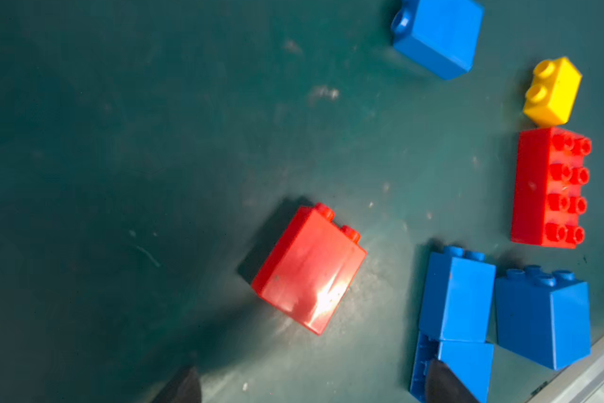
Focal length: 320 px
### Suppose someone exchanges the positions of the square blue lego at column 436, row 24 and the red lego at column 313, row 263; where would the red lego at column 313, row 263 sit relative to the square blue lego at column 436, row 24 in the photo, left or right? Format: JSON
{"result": "right"}

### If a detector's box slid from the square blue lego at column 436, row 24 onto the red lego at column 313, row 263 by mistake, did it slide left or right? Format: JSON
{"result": "left"}

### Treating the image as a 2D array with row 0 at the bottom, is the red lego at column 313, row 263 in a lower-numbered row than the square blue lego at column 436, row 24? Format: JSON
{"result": "yes"}

